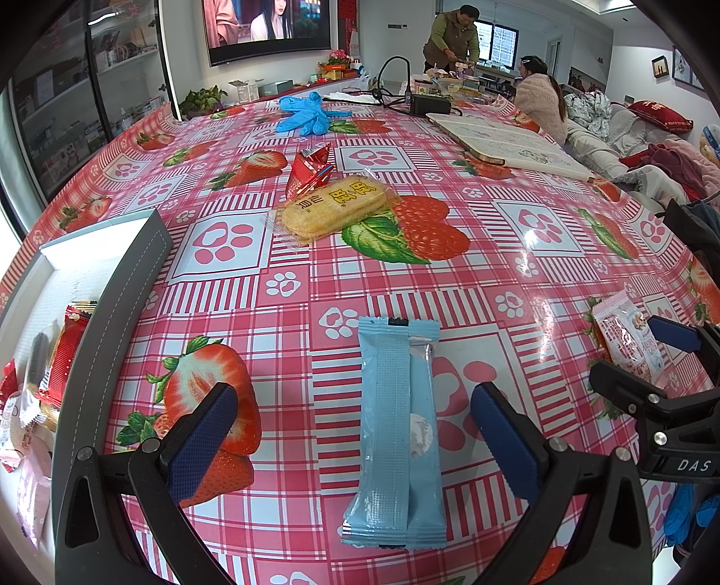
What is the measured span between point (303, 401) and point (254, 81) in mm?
2511

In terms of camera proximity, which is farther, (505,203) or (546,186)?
(546,186)

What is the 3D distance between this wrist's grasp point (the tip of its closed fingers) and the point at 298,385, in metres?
0.028

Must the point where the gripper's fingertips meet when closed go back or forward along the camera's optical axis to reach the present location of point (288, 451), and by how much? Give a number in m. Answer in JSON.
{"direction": "back", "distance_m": 0.033}

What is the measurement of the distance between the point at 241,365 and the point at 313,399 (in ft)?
0.126

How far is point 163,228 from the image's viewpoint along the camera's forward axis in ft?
0.517

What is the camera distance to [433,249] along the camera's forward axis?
0.166m

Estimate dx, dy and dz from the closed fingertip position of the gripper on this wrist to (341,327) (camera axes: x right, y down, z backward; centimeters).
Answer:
(-0.6, -2.5, -0.2)

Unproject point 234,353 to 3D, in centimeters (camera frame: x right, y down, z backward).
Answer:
(-5.8, 2.2, -12.3)

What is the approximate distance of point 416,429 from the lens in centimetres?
9.1

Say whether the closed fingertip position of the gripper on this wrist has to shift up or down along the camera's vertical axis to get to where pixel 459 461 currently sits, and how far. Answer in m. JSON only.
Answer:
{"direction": "down", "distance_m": 0.028}

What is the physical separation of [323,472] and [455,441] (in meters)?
0.055

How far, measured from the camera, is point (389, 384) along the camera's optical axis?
101 millimetres

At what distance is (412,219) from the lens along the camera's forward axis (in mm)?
184

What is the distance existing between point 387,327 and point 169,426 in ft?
0.370

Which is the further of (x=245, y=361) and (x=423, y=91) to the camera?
(x=423, y=91)

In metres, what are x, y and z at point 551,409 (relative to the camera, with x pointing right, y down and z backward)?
(0.096, 0.050, -0.103)

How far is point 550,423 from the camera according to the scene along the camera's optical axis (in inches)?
3.89

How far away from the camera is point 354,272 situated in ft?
0.504

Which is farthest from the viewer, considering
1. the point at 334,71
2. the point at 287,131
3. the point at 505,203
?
the point at 334,71

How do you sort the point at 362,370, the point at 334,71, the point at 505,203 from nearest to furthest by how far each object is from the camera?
the point at 362,370, the point at 505,203, the point at 334,71

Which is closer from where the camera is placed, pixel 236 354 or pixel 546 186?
pixel 236 354

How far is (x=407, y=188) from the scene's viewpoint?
8.36 inches

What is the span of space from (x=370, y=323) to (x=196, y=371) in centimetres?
8.8

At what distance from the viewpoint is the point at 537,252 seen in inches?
6.63

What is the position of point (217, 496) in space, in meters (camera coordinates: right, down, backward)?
(-0.055, 0.077, -0.083)

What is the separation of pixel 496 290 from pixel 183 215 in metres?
0.247
